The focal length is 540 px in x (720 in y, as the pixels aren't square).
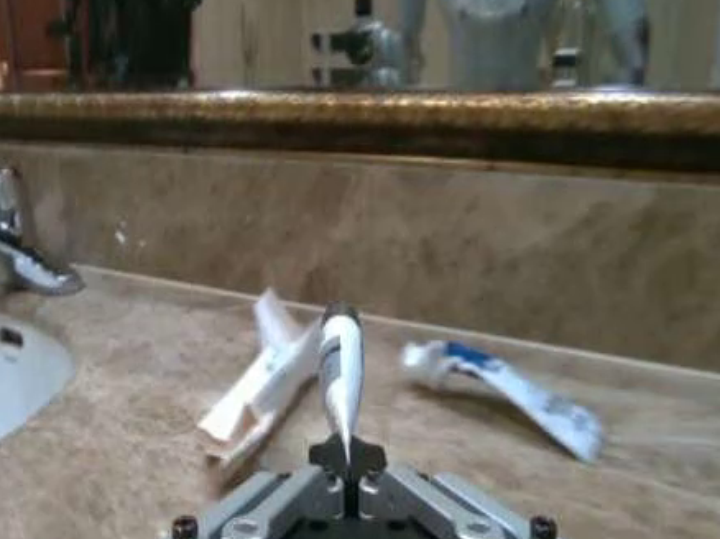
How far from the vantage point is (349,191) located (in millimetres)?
564

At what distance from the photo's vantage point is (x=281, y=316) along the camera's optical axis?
1.613 ft

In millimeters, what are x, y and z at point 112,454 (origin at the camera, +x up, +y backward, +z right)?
(-101, -372, -180)

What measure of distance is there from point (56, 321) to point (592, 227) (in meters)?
0.56

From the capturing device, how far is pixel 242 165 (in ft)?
1.97

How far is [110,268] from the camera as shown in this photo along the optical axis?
0.69m

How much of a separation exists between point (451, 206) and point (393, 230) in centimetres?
6.2

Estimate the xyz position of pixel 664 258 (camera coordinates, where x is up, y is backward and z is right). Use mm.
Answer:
(7, -480, 260)

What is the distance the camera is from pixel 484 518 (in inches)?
5.81

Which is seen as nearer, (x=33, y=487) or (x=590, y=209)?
(x=33, y=487)

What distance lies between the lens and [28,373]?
1.909ft

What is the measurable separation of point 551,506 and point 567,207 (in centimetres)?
22.9

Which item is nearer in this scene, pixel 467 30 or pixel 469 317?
pixel 469 317

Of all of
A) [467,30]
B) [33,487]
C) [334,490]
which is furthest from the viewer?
[467,30]

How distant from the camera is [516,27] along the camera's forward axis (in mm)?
1216

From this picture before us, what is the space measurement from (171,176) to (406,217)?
0.954 feet

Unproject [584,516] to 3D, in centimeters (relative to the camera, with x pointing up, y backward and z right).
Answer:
(-11.4, -33.7, 13.7)

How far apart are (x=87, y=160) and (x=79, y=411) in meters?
0.34

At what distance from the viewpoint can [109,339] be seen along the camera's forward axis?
53.3 centimetres

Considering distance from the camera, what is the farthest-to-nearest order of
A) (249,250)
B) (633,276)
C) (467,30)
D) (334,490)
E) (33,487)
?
(467,30) > (249,250) > (633,276) > (33,487) > (334,490)

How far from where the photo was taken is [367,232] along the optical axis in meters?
0.57

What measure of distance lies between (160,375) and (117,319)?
13.7 centimetres

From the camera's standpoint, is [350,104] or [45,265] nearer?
[350,104]
